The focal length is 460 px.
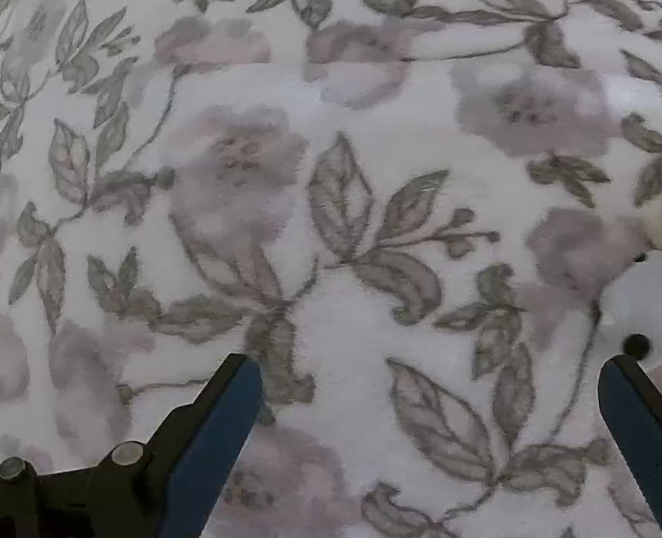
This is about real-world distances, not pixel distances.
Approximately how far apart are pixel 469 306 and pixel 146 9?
240mm

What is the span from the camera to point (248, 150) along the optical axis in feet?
0.626

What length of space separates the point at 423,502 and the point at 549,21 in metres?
0.232

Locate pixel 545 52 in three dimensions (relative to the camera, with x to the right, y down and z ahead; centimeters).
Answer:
(10.0, -10.5, 18.4)

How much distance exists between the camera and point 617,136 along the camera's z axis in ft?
0.559

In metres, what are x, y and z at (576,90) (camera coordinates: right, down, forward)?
(0.110, -0.082, 0.174)

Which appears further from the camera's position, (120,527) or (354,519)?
(354,519)

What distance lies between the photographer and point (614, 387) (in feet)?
0.304

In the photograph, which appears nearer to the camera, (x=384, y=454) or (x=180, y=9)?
(x=384, y=454)

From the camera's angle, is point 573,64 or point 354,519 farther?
point 573,64

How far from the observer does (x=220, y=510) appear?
162mm

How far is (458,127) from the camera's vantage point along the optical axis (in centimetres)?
18.1

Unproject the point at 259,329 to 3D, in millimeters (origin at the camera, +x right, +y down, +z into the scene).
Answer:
(-28, 24, 175)

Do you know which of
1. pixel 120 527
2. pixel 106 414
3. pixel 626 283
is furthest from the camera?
pixel 106 414

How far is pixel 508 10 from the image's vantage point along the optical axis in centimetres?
19.2

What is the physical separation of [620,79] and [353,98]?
132 mm

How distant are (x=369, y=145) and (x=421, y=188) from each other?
0.029 m

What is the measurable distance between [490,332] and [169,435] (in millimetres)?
123

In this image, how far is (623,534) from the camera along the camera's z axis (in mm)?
137

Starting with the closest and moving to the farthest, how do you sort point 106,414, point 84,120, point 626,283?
point 626,283 → point 106,414 → point 84,120

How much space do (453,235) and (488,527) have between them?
0.117m

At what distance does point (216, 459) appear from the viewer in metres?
0.090

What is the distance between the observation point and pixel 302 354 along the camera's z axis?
17.1 centimetres
